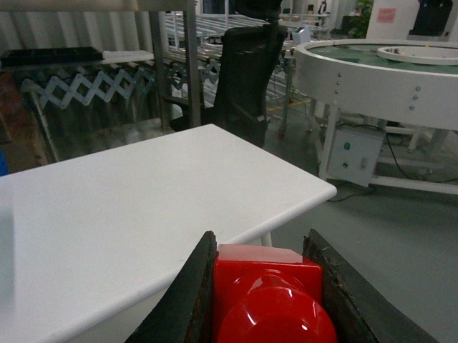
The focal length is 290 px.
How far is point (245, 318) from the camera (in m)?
0.07
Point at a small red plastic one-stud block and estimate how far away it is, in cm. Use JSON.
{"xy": [269, 300], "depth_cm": 6.7}
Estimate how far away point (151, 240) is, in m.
0.48
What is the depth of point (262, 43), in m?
1.37
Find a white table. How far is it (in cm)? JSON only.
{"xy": [128, 207], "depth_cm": 55.9}
